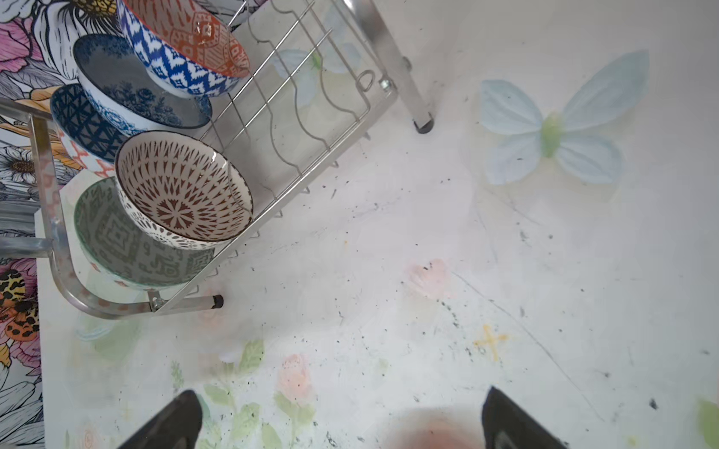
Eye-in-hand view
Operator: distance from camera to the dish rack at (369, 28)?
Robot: The dish rack at (369, 28) sits about 161 millimeters away.
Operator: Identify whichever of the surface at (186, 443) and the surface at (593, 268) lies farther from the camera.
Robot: The farther one is the surface at (593, 268).
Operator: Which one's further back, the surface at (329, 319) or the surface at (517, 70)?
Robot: The surface at (329, 319) is deeper.
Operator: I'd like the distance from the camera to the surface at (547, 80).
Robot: Estimated at 237 millimeters.
